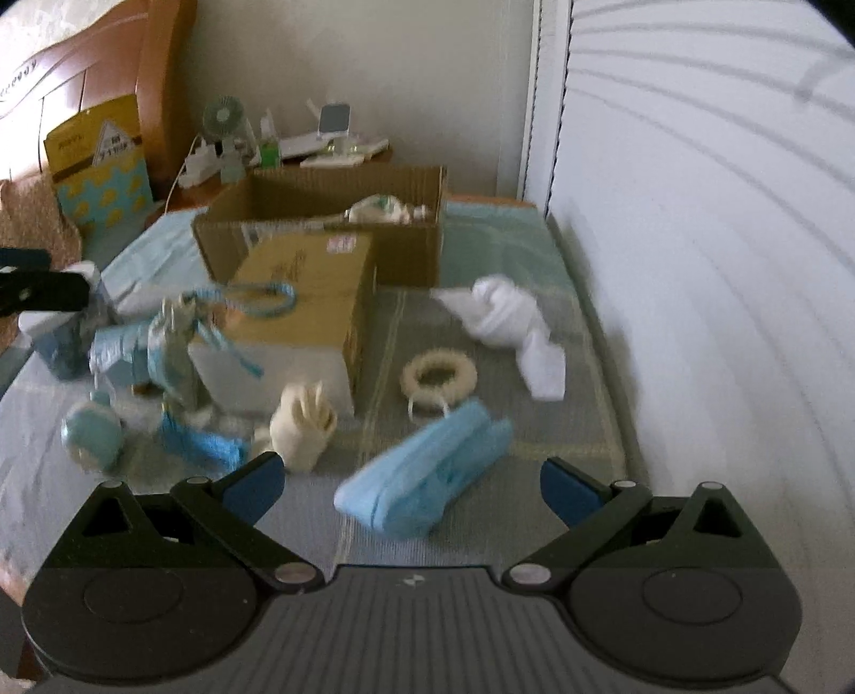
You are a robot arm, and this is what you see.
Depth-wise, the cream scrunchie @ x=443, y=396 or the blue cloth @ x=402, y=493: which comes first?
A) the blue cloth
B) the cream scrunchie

A

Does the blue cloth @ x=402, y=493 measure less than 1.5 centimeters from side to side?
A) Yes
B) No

B

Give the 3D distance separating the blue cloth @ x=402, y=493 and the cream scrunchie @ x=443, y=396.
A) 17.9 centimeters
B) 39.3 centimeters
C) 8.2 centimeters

C

